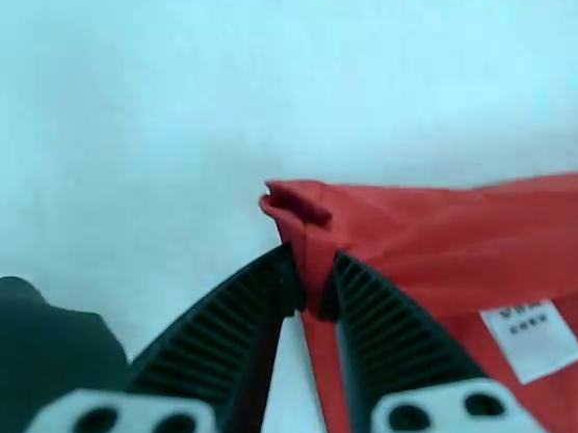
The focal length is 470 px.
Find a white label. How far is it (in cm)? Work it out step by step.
Location: (530, 335)
Opposite edges: (516, 307), (555, 371)
Apparent size = sqrt((555 - 516)**2 + (371 - 307)**2) = 75 px
True size ~ 2.9 cm
Depth = focal length * true size / apparent size = 470 * 2.9 / 75 = 18.2 cm
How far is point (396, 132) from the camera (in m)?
0.215
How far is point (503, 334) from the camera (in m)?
0.188
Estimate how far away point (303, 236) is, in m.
0.126
